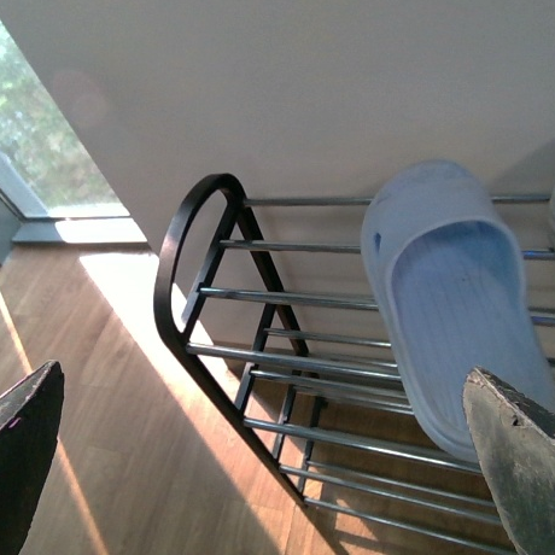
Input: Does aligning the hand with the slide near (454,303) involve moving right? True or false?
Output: true
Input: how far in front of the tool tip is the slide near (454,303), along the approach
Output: Estimated 7.5 in.
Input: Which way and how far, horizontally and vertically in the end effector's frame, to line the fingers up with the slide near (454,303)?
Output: The gripper should go 5.7 in to the right and 4.3 in down.
